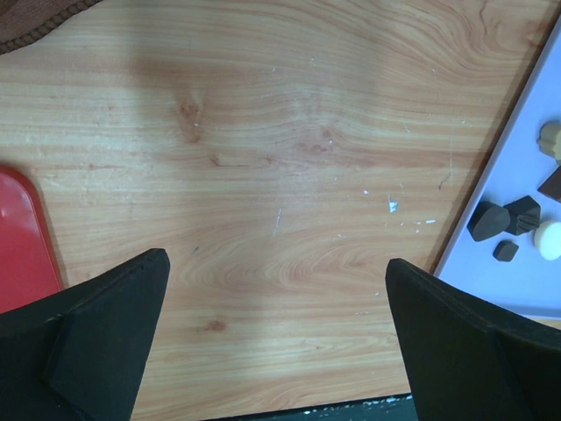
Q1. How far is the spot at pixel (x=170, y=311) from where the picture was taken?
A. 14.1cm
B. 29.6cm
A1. B

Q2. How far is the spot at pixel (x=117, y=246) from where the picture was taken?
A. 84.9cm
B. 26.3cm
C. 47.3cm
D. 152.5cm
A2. B

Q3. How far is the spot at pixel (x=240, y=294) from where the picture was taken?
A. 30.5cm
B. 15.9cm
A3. A

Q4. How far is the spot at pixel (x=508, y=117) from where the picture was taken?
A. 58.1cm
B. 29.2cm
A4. B

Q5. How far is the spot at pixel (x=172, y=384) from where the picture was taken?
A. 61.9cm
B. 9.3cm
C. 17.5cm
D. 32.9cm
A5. D

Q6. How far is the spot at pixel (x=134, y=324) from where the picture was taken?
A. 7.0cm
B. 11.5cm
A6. B

